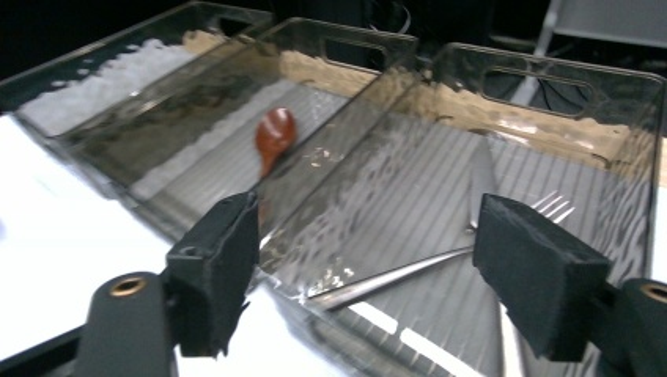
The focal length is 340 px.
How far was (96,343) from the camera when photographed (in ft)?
0.159

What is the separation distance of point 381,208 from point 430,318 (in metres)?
0.093

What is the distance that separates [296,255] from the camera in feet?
0.668

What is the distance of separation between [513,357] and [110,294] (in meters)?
0.203

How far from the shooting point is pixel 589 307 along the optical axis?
0.066m

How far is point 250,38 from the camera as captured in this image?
37.4 cm

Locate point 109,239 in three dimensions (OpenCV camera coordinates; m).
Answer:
(-0.188, 0.043, 0.285)

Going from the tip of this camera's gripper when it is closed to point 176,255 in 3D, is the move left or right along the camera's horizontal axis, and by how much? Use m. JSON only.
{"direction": "left", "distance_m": 0.038}

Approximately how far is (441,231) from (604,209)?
115 millimetres

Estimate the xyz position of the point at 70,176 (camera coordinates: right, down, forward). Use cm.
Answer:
(-27.1, -1.2, 35.0)

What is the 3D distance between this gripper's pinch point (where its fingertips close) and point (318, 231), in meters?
0.107

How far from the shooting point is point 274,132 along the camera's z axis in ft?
1.079

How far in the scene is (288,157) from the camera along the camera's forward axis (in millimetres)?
216

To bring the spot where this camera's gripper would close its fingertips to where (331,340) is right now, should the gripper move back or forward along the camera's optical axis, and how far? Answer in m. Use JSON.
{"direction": "forward", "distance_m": 0.060}

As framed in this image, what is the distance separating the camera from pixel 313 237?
0.701 ft

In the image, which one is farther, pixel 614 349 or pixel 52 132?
pixel 52 132

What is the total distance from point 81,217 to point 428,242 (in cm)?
30.5

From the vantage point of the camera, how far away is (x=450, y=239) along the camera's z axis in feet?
0.816

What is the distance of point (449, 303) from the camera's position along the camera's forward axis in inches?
8.52

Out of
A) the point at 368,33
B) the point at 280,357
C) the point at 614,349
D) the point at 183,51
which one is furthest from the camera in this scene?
the point at 183,51

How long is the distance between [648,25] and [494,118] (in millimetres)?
1355

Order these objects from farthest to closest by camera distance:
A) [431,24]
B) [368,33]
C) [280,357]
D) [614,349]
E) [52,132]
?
[431,24], [52,132], [368,33], [280,357], [614,349]

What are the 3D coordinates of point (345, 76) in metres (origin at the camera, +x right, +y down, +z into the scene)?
(0.014, -0.127, 0.388)

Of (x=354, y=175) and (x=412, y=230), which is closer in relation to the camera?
(x=354, y=175)

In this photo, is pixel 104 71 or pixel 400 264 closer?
pixel 400 264

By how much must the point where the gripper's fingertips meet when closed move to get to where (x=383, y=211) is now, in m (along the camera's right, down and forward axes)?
(0.031, 0.012, 0.161)

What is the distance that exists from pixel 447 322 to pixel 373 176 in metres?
0.111
